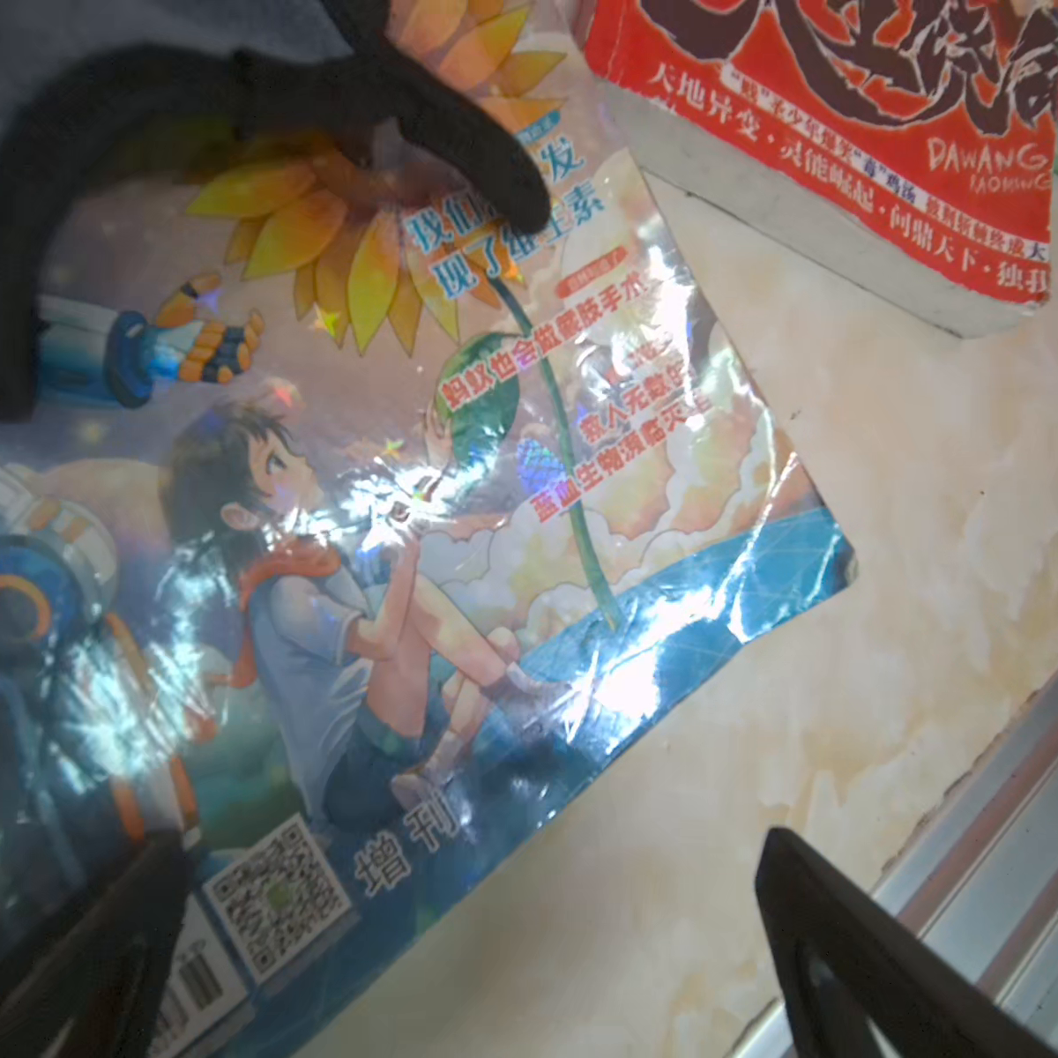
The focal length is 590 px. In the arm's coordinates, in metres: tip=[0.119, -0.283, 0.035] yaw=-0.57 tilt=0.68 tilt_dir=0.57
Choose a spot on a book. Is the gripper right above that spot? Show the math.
Book: at (369, 548)
Going straight down, the gripper lands at: (446, 820)
Error right in the picture ≈ -0.015 m
Error up in the picture ≈ 0.046 m
Picture right, in the arm's axes = (cos(yaw), sin(yaw)) = (cos(-0.57), sin(-0.57)) = (0.842, -0.540)
Picture up, in the arm's axes = (-sin(yaw), cos(yaw)) = (0.540, 0.842)
Move = error right × picture right + error up × picture up = -0.015 × (0.842, -0.540) + 0.046 × (0.540, 0.842) = (0.012, 0.047) m
Target = tip + move = (0.119, -0.283) + (0.012, 0.047) = (0.131, -0.236) m
Distance to move = √(0.012² + 0.047²) = 0.049 m
Lined up (within 0.02 m)? 0.049 ≥ 0.02, so no
